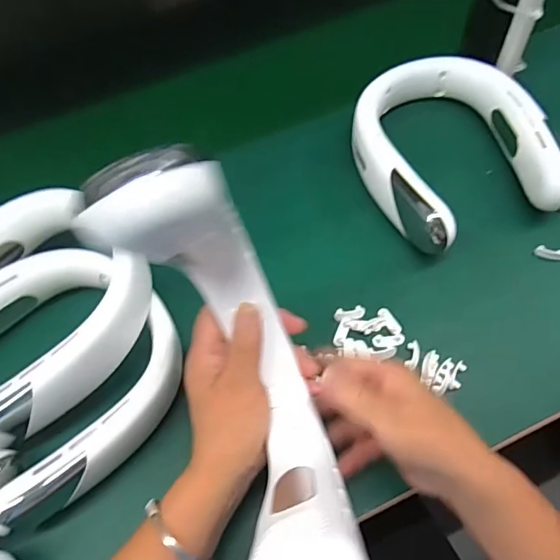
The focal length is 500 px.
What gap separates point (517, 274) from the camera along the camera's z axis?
48.7 centimetres

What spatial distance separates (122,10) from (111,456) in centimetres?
167.3

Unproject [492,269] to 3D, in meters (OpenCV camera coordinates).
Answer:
(0.213, -0.008, 0.491)

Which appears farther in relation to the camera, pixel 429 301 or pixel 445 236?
pixel 429 301

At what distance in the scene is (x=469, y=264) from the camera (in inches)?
19.39

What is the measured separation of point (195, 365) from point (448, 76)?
16.50 inches

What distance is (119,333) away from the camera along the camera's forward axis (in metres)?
0.40

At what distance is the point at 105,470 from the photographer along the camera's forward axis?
1.255ft

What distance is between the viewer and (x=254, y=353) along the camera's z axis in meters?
0.33

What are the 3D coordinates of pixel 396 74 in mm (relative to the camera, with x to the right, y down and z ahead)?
(122, -209, 544)

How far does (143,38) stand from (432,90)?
1.47 m

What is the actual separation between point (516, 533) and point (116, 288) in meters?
0.34

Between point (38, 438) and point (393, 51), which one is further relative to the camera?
point (393, 51)

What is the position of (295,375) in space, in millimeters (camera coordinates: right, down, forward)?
(12, 71, 353)

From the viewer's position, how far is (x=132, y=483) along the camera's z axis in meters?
0.41

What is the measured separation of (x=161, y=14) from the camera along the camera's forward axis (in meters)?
1.70

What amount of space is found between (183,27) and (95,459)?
5.462 feet

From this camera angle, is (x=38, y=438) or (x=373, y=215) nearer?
(x=38, y=438)

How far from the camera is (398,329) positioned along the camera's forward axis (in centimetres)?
44.4

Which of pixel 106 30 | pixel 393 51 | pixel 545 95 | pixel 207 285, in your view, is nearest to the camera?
pixel 207 285

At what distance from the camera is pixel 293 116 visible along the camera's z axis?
0.67 m

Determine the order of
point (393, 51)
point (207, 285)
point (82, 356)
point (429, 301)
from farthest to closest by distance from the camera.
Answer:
point (393, 51)
point (429, 301)
point (82, 356)
point (207, 285)
